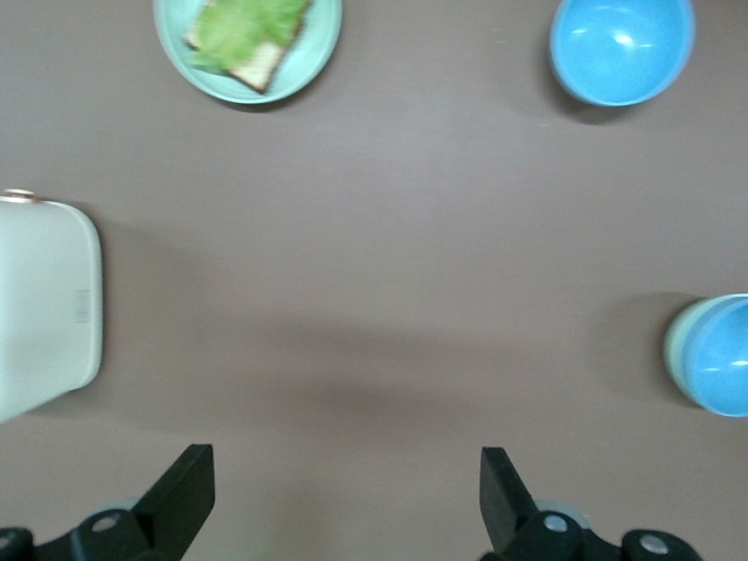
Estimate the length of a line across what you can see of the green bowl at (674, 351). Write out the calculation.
Physical size ≈ 12.1 cm
Edge pixels: (705, 299), (705, 409)
Size in the image = 409 - 299 = 110 px
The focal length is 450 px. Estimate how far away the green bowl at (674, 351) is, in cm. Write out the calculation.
Distance from the camera = focal length × physical size / size in the image = 450 × 12.1 / 110 = 49.5 cm
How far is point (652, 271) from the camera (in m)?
0.53
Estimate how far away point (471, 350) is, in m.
0.55
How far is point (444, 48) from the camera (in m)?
0.51
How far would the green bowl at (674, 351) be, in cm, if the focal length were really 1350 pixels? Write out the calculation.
Distance from the camera = focal length × physical size / size in the image = 1350 × 12.1 / 110 = 148.5 cm
